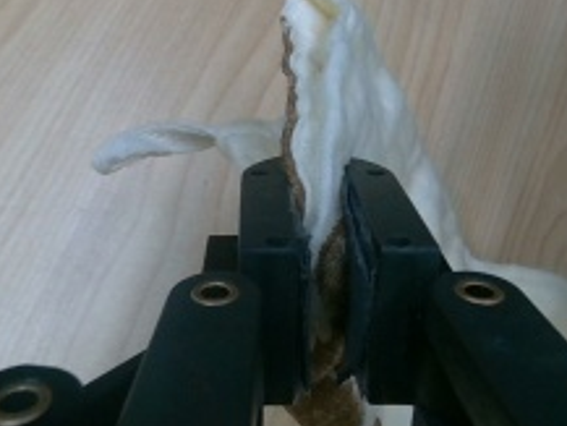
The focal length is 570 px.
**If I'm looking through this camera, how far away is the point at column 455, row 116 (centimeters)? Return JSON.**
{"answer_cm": 21.2}

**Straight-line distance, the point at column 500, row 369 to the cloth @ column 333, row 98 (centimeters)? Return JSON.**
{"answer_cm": 6.6}

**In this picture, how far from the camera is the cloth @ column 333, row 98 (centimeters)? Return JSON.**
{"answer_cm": 11.2}

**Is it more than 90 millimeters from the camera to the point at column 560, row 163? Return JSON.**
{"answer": true}

